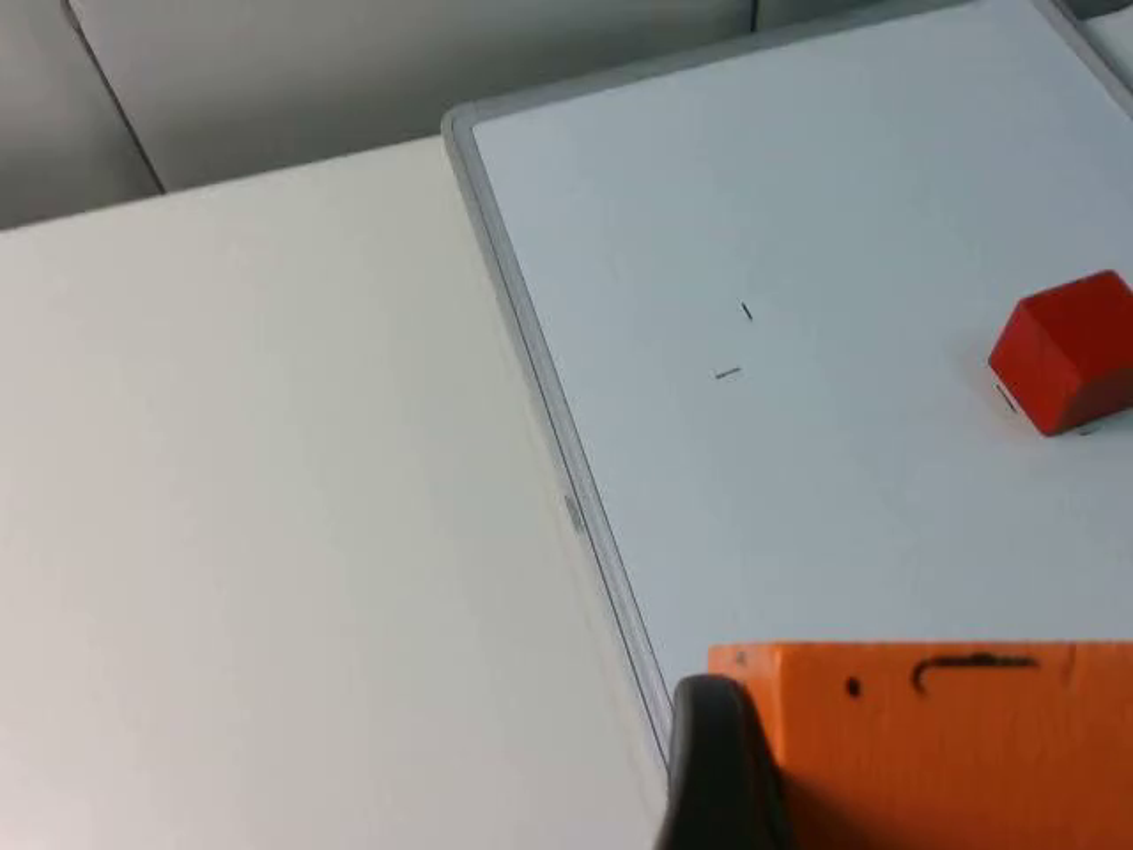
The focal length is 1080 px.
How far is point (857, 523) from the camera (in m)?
0.501
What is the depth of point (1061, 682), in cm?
10.4
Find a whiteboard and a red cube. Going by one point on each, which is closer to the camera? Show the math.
Whiteboard: pixel (769, 255), depth ≈ 59.3 cm
Red cube: pixel (1059, 358), depth ≈ 48.8 cm
Compare the depths: 48.8 < 59.3
Closer to the camera: red cube
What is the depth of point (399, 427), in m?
0.553
